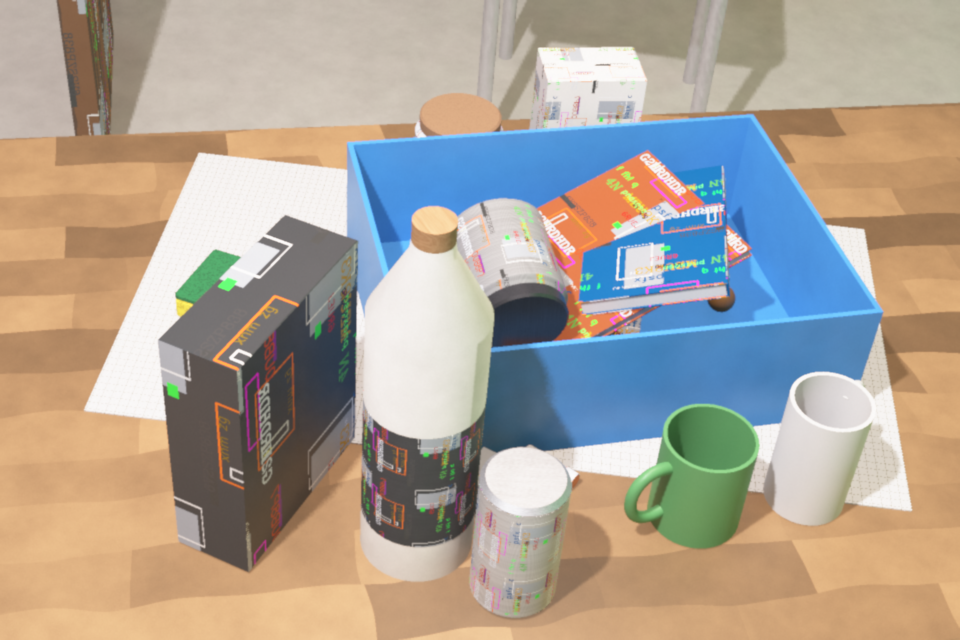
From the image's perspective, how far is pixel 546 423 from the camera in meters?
1.185

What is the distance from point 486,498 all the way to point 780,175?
0.509 metres

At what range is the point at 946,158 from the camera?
159.3cm

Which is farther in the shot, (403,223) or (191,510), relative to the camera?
(403,223)

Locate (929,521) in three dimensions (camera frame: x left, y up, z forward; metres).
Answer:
(-0.368, -0.165, 1.179)

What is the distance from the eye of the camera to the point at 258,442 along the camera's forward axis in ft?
3.360

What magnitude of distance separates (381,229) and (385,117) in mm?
1402

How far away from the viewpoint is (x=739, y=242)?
126.7 centimetres

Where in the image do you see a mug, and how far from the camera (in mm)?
(816, 450), 1112 mm

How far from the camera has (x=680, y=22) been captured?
312.0 centimetres

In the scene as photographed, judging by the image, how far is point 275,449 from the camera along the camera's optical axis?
105.7 cm

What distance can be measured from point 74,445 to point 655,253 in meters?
0.519

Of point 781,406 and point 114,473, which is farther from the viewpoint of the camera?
point 781,406

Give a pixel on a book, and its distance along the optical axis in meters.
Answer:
(664, 256), 1.256 meters

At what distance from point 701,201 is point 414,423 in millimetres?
444

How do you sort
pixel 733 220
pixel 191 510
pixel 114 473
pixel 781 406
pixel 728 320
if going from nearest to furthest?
pixel 191 510, pixel 114 473, pixel 781 406, pixel 728 320, pixel 733 220

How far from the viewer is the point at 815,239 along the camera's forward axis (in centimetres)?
128.7

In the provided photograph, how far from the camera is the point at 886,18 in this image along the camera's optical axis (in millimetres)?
3198

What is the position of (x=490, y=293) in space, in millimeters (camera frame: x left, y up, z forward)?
(-9, 22, 1170)
